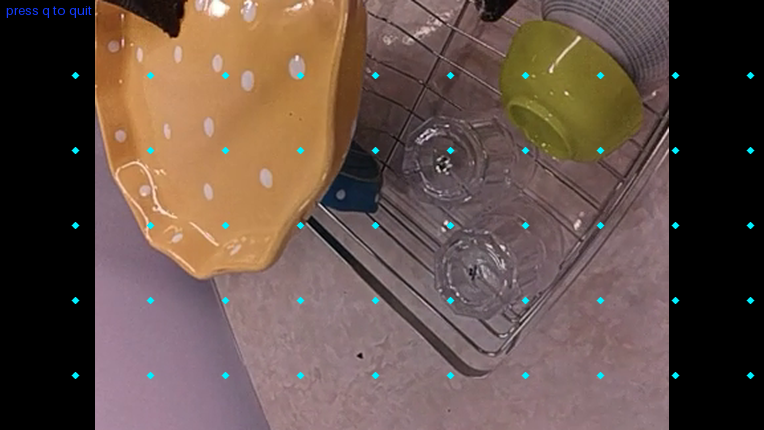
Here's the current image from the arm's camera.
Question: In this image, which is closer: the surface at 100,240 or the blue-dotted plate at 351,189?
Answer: the blue-dotted plate at 351,189

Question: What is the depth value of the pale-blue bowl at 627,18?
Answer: 0.236 m

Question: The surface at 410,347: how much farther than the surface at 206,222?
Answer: 0.307 m

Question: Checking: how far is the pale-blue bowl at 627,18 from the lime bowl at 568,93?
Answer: 0.060 m

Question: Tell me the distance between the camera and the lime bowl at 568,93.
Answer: 0.268 m

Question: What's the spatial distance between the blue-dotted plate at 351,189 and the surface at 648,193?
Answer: 0.245 m

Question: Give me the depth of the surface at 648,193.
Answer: 0.342 m

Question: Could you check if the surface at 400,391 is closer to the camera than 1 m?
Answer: yes

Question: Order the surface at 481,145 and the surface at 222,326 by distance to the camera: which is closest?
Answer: the surface at 481,145

